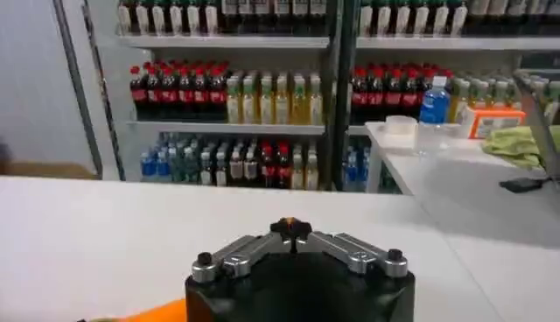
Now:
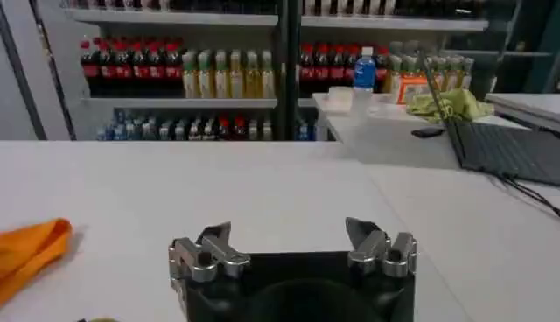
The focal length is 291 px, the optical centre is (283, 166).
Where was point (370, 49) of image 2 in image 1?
[442, 79]
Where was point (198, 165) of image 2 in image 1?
[237, 225]
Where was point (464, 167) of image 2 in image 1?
out of view
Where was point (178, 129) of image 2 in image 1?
[219, 154]
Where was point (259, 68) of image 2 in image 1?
[306, 93]
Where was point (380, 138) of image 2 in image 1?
[458, 190]
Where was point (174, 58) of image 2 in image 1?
[219, 82]
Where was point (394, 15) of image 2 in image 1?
[462, 34]
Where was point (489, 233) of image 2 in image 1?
out of view
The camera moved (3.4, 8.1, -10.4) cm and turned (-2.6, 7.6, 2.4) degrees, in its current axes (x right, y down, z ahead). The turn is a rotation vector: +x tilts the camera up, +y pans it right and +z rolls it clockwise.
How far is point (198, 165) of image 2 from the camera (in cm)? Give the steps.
In image 1: (237, 225)
Lens distortion: small
Corrected for the turn = (237, 225) rotated by (2.6, -7.6, -2.4) degrees = (199, 216)
Disparity in y = 216 − 165 = 51 px
Pixels from centre = 216 − 166 = 50 px
Depth = (focal length × move down − pixels from centre × move ahead) / disparity = (291 × 8.1 − 50 × (-10.4)) / 51 = (2357.1 − (-520)) / 51 = 2877.1 / 51 = 56.4 cm
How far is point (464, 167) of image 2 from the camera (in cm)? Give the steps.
In image 1: out of view, so can't triangulate
Estimated depth ≈ 59.3 cm
